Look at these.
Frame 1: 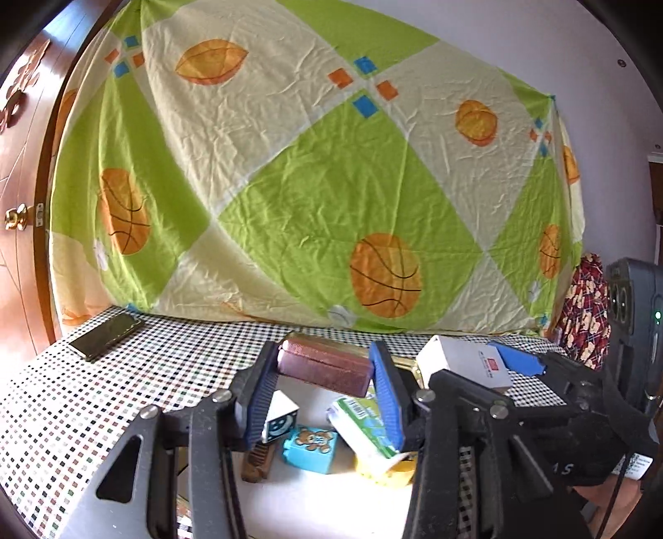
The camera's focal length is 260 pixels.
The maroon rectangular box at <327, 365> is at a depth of 10.2 centimeters.
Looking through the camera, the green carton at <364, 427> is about 17.6 centimeters away.
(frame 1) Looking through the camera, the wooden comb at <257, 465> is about 16.8 centimeters away.
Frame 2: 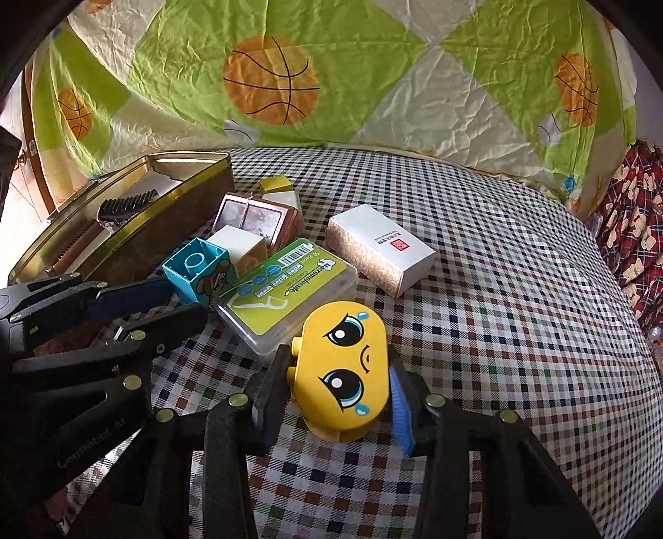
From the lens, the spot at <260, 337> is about 12.0 centimeters away.
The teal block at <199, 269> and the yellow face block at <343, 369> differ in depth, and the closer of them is the yellow face block.
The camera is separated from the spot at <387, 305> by 16.8 centimeters.
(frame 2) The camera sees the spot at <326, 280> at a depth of 14.5 centimeters.
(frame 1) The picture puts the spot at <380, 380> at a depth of 9.6 centimeters.
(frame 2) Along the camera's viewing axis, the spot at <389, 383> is 9.5 centimeters out.
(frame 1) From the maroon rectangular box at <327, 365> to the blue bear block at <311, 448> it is 13.2 centimeters.
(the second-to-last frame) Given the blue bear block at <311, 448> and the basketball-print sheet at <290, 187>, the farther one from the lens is the basketball-print sheet.
